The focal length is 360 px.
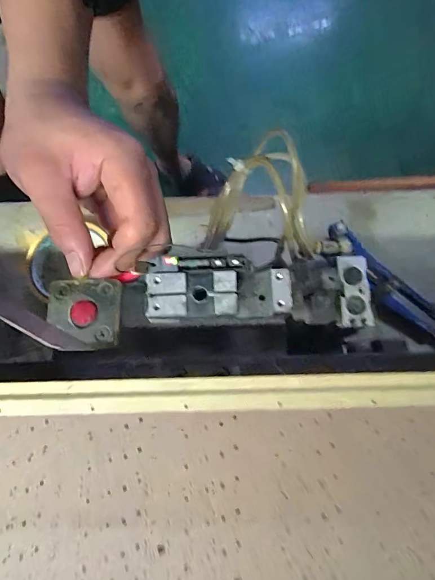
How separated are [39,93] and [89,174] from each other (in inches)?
2.46

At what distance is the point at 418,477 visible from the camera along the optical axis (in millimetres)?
162

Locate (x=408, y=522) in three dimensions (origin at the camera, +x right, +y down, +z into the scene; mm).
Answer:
(84, 102, 160)

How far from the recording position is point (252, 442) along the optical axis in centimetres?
16.4

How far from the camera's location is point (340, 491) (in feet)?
0.531

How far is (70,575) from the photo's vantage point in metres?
0.153

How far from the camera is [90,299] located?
21.4 cm

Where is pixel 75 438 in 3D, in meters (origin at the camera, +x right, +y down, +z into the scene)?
(-0.065, 0.068, 0.166)

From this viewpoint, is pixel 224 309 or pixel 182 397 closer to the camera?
pixel 182 397

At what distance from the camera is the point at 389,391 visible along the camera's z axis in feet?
0.555

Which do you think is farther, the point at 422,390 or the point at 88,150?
the point at 88,150

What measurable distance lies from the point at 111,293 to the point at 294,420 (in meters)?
0.124

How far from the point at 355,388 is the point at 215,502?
82 mm

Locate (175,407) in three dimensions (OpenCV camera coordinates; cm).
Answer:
(-2.0, 5.5, 16.9)

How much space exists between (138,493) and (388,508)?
0.111 meters

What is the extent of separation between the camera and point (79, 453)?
0.164 metres

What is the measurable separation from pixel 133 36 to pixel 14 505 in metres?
0.652

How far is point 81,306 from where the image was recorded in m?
0.213

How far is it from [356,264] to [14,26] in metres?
0.271

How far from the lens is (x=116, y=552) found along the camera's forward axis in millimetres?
155

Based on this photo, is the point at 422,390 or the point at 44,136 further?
the point at 44,136
